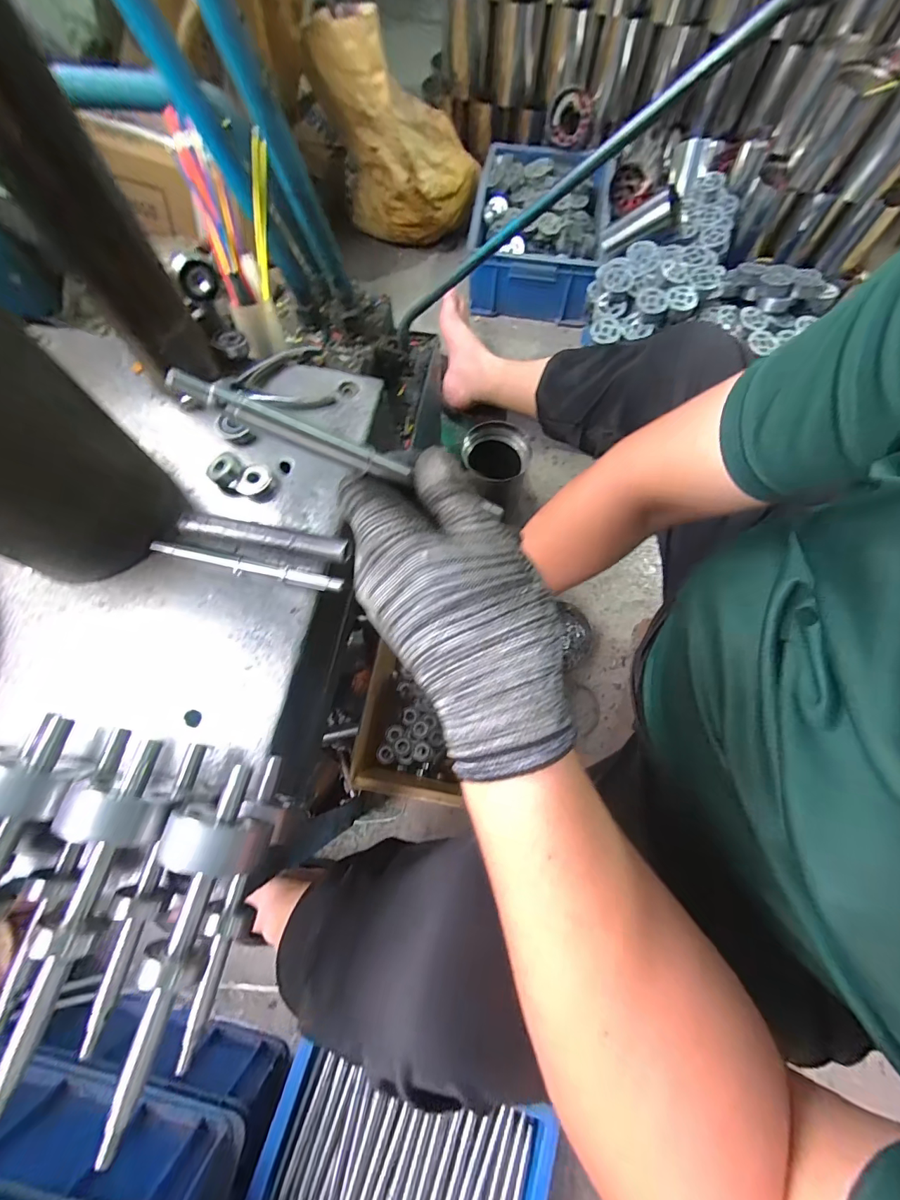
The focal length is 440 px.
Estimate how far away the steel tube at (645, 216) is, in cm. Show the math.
Edge pixels: (601, 252), (680, 201)
Physical size ≈ 19.3 cm
Size in the image = sqrt((680 - 601)^2 + (252 - 201)^2) = 94 px
Distance from the camera = focal length * physical size / size in the image = 440 * 19.3 / 94 = 90.3 cm
